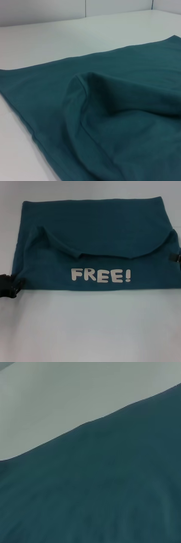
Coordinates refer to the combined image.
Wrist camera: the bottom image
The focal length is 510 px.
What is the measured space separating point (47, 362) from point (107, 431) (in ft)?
1.45

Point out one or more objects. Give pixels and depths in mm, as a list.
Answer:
- shirt (136, 527): 444 mm

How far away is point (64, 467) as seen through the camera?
61.5 cm

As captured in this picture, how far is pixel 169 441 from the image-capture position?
513mm

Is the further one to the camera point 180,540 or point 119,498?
point 119,498

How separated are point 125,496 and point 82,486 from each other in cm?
7.7

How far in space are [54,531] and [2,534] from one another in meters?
0.09

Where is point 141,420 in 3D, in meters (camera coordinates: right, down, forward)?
(0.056, -0.036, 0.582)

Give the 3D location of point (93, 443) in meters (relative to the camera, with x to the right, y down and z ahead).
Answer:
(0.003, -0.011, 0.615)

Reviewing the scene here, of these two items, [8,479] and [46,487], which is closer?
[46,487]

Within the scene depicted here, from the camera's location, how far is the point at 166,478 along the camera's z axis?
47.1 centimetres

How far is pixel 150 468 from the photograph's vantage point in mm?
498

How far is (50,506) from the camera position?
22.34 inches

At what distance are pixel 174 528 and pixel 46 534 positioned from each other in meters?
0.16

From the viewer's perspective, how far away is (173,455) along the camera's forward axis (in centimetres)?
48.9

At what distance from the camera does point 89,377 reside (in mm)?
795

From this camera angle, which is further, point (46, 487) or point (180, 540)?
point (46, 487)

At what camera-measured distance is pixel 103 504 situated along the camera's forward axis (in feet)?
1.65
